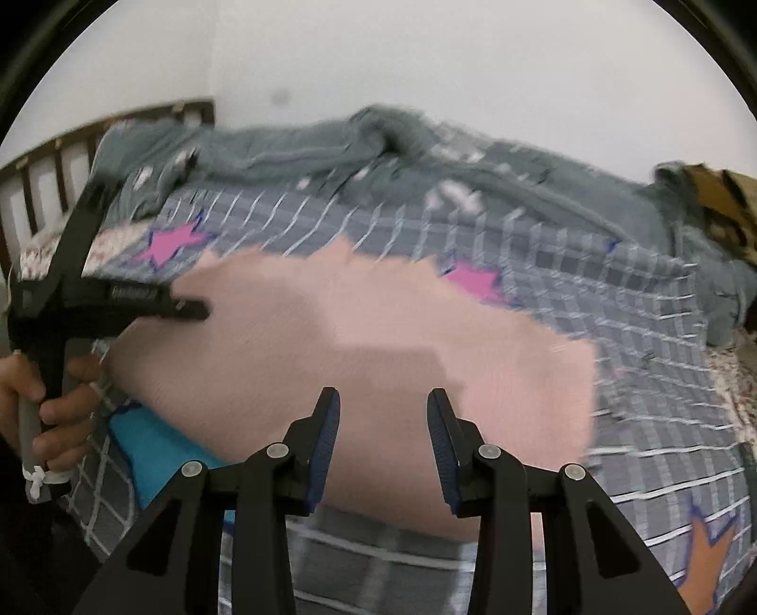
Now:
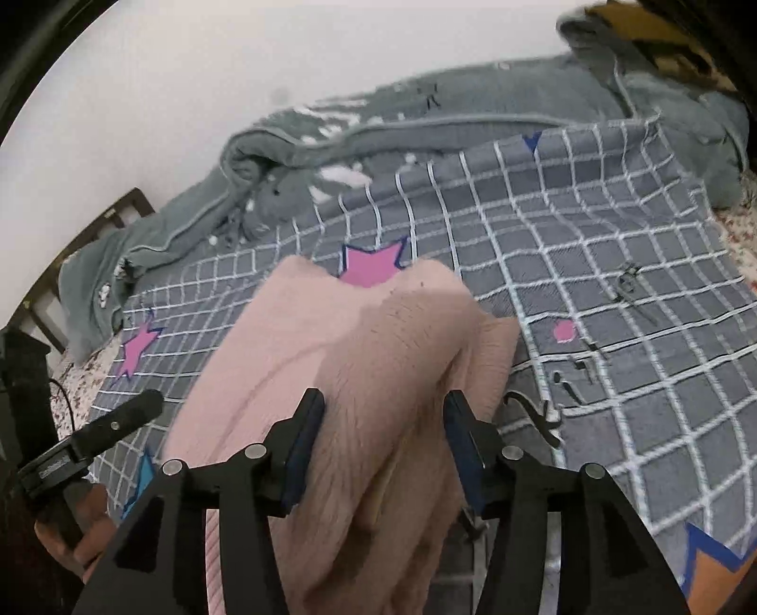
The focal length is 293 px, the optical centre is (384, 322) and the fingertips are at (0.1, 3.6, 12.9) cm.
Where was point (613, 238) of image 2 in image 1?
[641, 332]
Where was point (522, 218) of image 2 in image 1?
[586, 294]
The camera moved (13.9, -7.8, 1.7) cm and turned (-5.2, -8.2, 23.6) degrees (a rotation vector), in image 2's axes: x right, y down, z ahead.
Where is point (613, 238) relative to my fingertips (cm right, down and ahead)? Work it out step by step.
Match in image 1: (641, 332)
Lens distortion: too large to triangulate
Depth ≈ 20.7 cm
Right of the camera ≈ 22.0 cm
Down from the camera ≈ -8.1 cm
From the fingertips = (right, down, depth) - fingertips = (22.0, -8.1, 20.7) - (0.1, 3.6, 12.9) = (21.9, -11.7, 7.8) cm
Is that point where the fingertips would close? no
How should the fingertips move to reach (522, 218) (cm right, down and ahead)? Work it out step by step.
Match in image 1: (586, 294)
Lens distortion: too large to triangulate
Depth ≈ 27.8 cm
Right of the camera ≈ 15.0 cm
Down from the camera ≈ -11.4 cm
From the fingertips = (right, down, depth) - fingertips = (15.0, -11.4, 27.8) - (0.1, 3.6, 12.9) = (14.9, -15.0, 14.9) cm
Is that point where the fingertips would close? no
